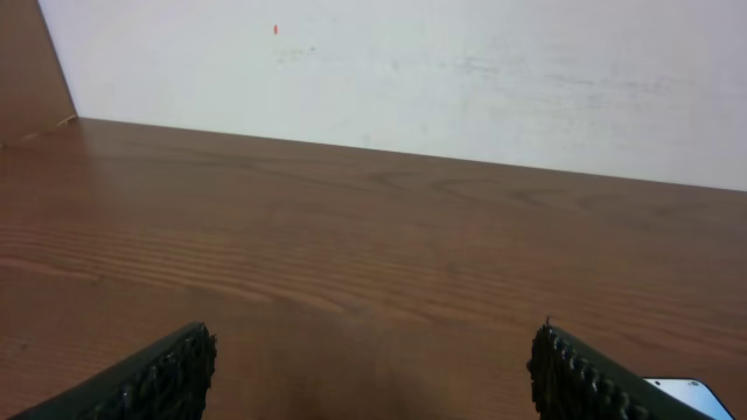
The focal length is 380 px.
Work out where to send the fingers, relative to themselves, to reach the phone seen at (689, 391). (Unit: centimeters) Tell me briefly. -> It's 23.1 cm to the right, 17.0 cm down and 12.0 cm forward.
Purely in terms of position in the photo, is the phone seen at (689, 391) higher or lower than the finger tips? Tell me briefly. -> The phone seen at (689, 391) is lower in the photo.
